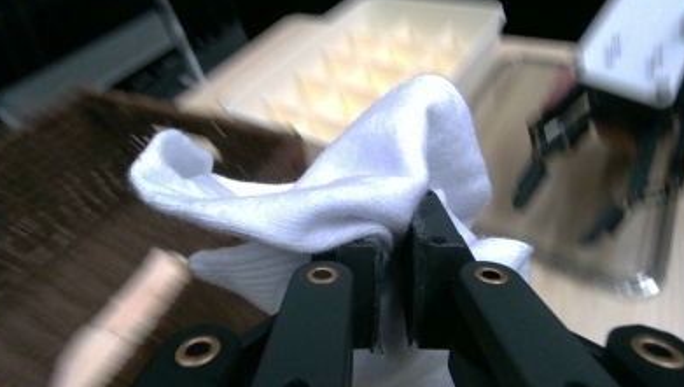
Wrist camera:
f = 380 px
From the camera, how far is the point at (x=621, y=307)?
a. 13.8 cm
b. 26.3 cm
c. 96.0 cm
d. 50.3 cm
b
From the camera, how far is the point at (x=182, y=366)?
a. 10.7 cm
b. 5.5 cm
b
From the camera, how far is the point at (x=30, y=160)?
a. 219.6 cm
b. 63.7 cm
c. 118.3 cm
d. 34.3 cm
d
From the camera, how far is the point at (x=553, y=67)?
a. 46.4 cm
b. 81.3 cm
a
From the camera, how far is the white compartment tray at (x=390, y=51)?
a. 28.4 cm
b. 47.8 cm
b
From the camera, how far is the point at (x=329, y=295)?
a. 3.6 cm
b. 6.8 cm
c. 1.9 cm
b
